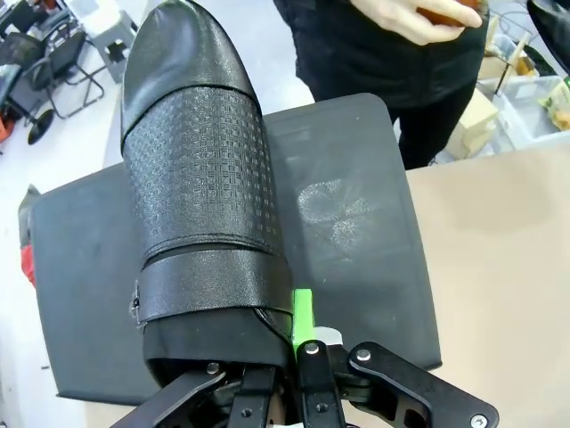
[request] Is the stand at (351,205) out past 100 millimetres from the camera?
a: No
b: Yes
[reply] b
[request] Which one is farther, camera-wise: the spot at (186,362) or the spot at (513,298)?
a: the spot at (186,362)
b: the spot at (513,298)
[reply] b
[request] Between the spot at (490,319) and the textured shoe at (200,196), which is nearer the lens?
a: the spot at (490,319)
b: the textured shoe at (200,196)
[reply] b
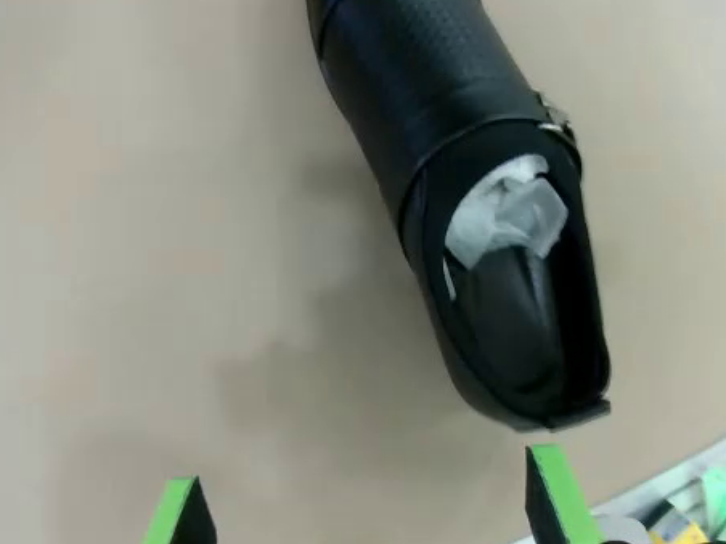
[request] Is the spot at (489,44) out past 400 millimetres from the camera?
a: Yes
b: No
[reply] b
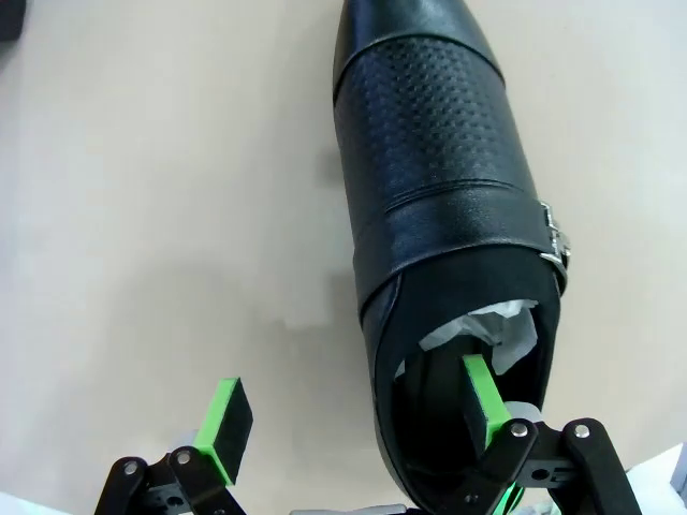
[request] Is the shoe at (440,225) out past 90 millimetres from the camera?
a: No
b: Yes
[reply] b
